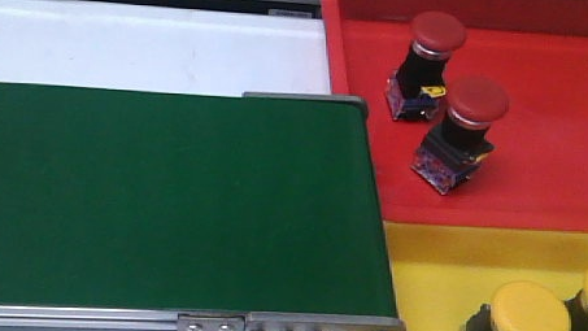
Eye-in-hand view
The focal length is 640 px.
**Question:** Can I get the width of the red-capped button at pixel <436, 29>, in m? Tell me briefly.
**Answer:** Maybe 0.034 meters.

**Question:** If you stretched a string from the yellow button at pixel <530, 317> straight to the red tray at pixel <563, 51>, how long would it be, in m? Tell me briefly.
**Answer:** Close to 0.335 meters.

